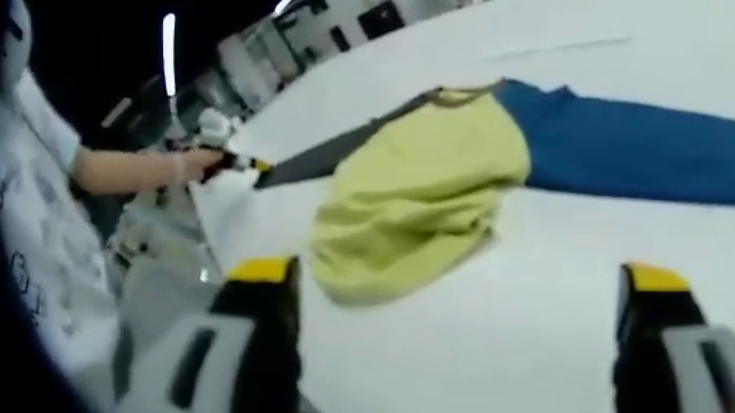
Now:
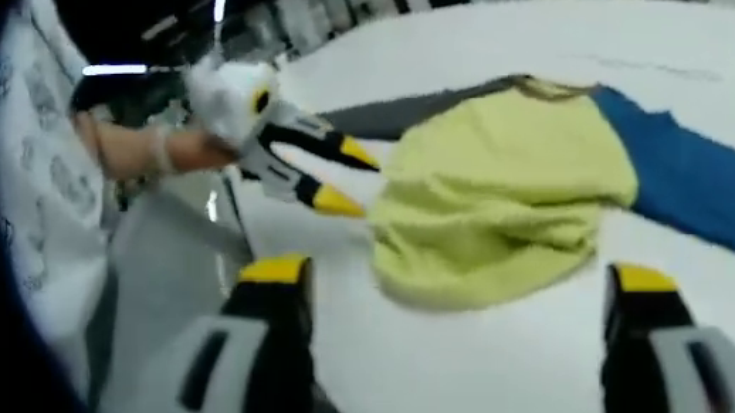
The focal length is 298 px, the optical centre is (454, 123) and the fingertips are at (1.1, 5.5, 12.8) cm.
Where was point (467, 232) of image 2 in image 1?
[379, 235]
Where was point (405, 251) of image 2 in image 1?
[335, 262]
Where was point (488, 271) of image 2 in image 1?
[401, 264]
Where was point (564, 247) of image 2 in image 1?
[462, 231]
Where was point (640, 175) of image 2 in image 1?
[533, 152]
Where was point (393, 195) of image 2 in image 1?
[322, 219]
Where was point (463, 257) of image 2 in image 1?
[379, 256]
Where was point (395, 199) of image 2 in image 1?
[324, 222]
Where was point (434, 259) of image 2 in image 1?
[358, 262]
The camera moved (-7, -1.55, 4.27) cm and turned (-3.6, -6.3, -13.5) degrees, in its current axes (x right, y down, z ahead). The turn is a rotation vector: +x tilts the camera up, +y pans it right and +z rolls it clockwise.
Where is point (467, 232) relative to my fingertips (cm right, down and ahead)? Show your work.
In image 1: (379, 235)
Lens distortion: too large to triangulate
Depth ≈ 20.9 cm
Right of the camera ≈ 1.0 cm
Down from the camera ≈ 8.0 cm
From the fingertips = (right, down, depth) − fingertips = (1.0, 8.0, 20.9) − (1.1, 5.5, 12.8) = (-0.1, 2.5, 8.1) cm
Between the fingers? no
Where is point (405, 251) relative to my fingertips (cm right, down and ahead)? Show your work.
In image 1: (335, 262)
Lens distortion: too large to triangulate
Depth ≈ 21.3 cm
Right of the camera ≈ -3.8 cm
Down from the camera ≈ 9.9 cm
From the fingertips = (right, down, depth) − fingertips = (-3.8, 9.9, 21.3) − (1.1, 5.5, 12.8) = (-4.9, 4.4, 8.5) cm
Between the fingers? no
